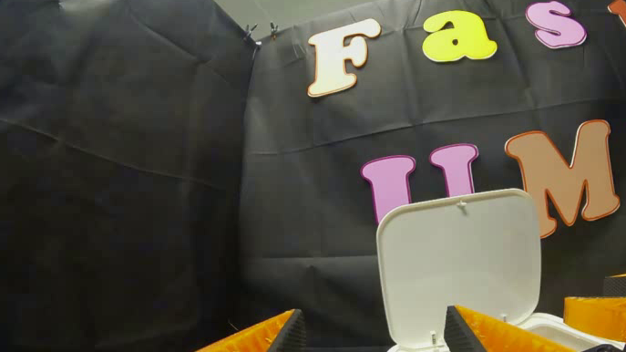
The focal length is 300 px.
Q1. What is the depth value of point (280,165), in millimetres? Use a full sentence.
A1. The camera is separated from point (280,165) by 874 millimetres.

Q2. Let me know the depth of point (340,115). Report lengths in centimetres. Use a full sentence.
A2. The camera is separated from point (340,115) by 83.1 centimetres.

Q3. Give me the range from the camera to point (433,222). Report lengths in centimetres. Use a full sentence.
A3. The camera sees point (433,222) at a depth of 28.1 centimetres.

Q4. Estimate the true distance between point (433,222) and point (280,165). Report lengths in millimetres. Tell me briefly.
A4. Straight-line distance, point (433,222) to point (280,165): 642 millimetres.

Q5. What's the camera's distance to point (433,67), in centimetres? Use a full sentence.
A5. From the lens, point (433,67) is about 72.4 centimetres away.

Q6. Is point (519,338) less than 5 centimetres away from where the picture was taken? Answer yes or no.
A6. no

